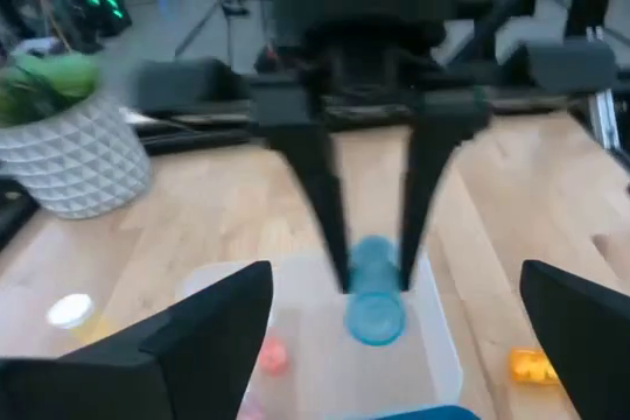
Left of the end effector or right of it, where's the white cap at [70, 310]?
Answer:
left
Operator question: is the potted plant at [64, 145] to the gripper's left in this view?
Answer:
Yes
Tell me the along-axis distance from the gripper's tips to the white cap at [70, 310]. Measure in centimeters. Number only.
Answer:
13.9
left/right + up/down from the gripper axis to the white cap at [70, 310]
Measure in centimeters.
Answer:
left by 22.9 / down by 10.8
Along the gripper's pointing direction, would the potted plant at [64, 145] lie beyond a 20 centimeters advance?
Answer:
Yes
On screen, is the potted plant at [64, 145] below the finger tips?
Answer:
No
